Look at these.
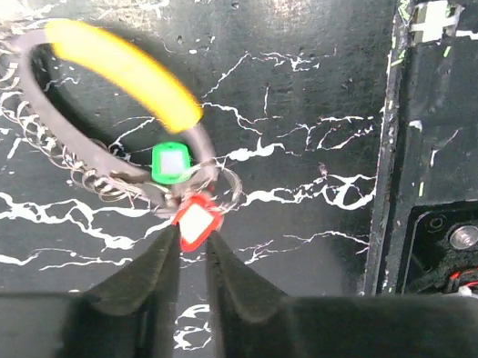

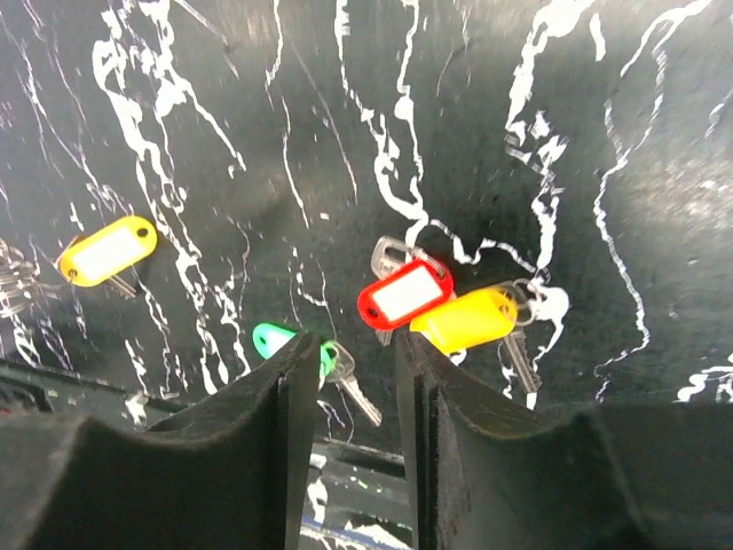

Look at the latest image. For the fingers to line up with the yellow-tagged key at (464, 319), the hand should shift 4.8 cm to the right.
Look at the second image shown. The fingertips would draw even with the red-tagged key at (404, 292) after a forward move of 3.5 cm.
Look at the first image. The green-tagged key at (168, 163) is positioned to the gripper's left.
